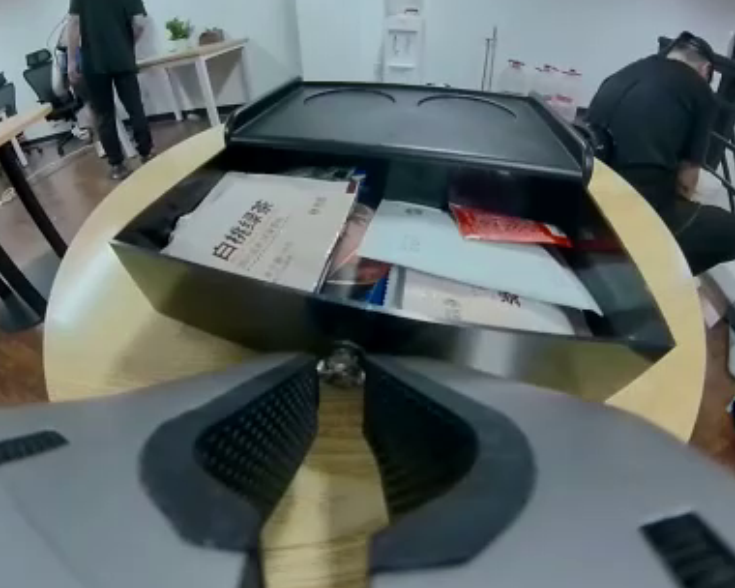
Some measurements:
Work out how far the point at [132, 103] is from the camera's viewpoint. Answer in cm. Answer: Somewhere near 132.1 cm.
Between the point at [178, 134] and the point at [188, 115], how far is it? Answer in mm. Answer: Close to 494 mm.
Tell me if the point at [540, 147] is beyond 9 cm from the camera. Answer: yes
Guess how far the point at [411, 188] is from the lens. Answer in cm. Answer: About 17.7 cm from the camera.
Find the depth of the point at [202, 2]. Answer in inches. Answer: Close to 59.1 in.
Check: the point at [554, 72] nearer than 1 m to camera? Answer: no
